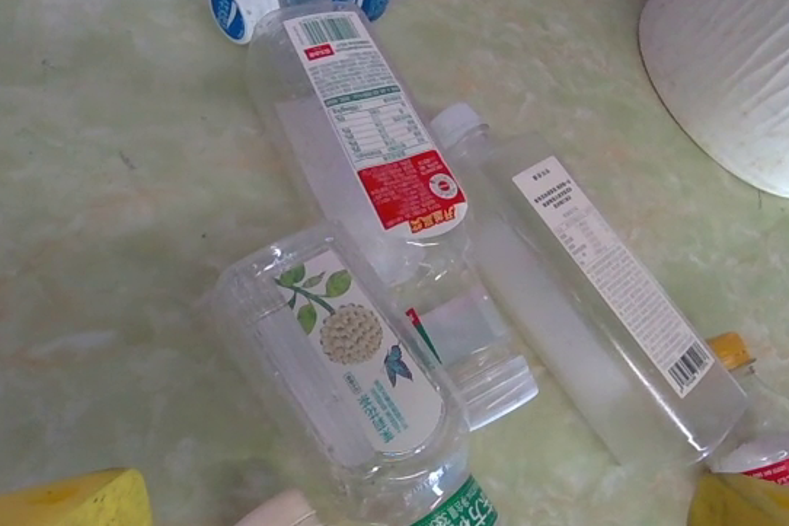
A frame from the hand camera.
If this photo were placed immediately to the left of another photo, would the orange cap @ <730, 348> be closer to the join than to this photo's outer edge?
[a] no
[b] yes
b
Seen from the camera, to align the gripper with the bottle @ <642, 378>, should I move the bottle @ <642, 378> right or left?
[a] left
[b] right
a
